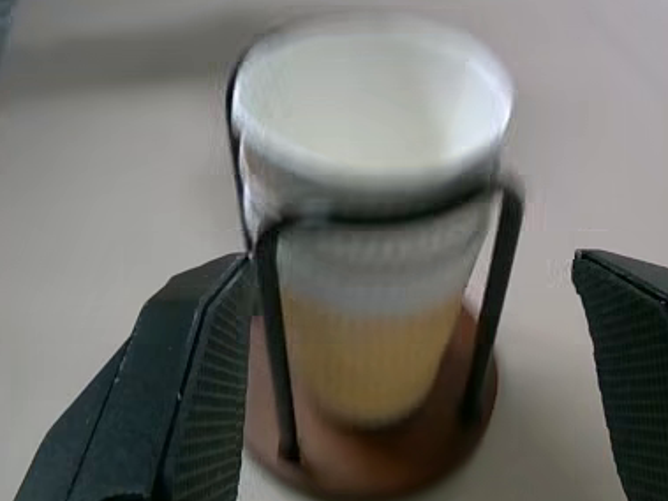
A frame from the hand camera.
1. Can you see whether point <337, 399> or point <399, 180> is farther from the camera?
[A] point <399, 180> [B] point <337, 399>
B
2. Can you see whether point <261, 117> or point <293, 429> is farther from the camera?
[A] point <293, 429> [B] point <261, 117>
A
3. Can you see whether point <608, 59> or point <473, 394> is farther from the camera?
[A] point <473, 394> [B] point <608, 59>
B
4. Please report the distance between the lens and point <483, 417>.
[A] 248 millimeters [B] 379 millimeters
A
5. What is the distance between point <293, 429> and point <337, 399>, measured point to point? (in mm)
17 millimeters
